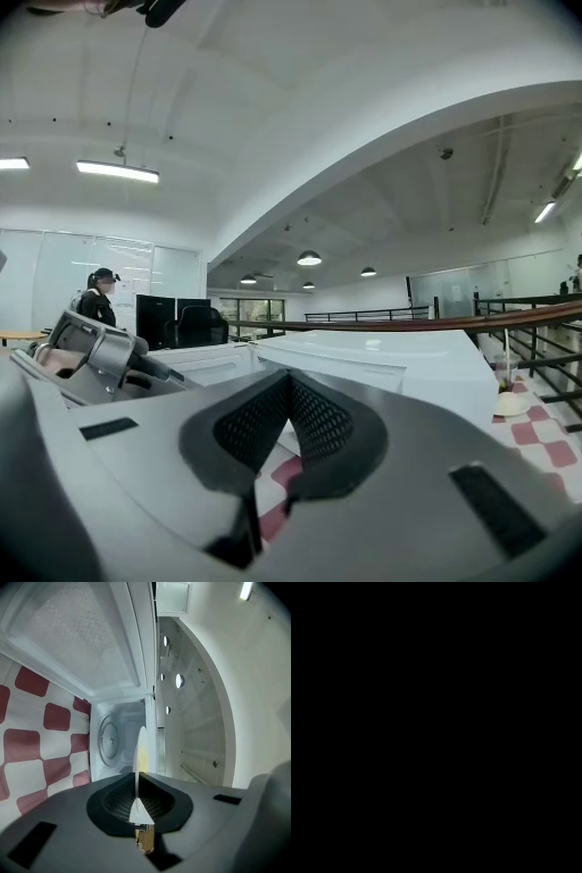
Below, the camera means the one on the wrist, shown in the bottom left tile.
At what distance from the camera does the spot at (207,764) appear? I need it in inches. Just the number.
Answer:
119
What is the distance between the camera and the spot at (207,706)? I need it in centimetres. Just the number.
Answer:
304
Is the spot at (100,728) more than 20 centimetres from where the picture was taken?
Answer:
yes
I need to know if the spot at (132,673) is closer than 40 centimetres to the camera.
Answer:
yes
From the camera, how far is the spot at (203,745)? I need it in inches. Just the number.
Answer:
137
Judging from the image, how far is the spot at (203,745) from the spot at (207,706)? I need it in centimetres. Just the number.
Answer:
167
